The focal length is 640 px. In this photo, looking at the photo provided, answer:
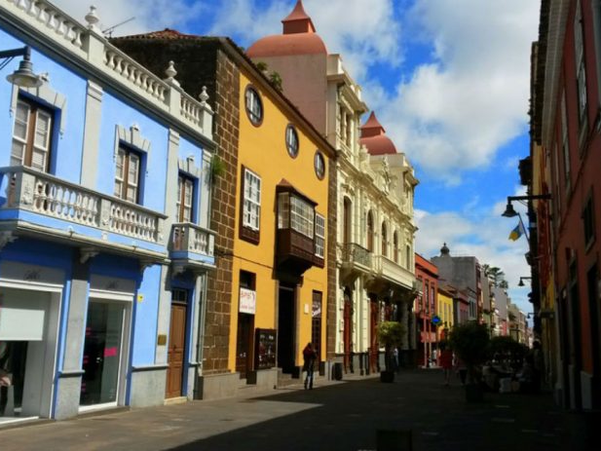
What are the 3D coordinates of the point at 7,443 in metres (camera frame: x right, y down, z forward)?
(-4.46, 3.32, 9.84)

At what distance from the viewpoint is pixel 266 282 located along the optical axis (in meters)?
21.9

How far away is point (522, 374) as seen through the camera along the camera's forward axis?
932 inches

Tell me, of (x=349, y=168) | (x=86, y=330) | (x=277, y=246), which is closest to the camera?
(x=86, y=330)

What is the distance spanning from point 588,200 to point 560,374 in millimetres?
9841

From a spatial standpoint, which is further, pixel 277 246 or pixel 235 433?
pixel 277 246

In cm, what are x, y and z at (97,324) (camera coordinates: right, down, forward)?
(-446, 219, 1421)

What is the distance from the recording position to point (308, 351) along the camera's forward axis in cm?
2200

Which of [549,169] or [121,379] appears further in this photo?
[549,169]

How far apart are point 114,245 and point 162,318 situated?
127 inches

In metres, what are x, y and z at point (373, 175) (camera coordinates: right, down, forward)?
(4.09, -2.78, 35.73)

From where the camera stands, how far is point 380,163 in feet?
126

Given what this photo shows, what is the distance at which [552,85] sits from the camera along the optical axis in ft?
53.9

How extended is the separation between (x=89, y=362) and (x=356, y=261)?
59.1 feet

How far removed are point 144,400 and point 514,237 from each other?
13.8 metres

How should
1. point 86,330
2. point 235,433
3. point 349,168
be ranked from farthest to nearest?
point 349,168, point 86,330, point 235,433

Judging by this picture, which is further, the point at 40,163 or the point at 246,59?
the point at 246,59

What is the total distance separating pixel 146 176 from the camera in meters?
15.5

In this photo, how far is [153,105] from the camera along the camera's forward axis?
51.4ft

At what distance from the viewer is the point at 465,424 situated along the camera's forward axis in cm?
1342

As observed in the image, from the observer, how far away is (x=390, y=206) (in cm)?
3954

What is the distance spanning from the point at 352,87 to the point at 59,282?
2179 cm

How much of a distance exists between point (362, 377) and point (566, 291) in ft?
50.9
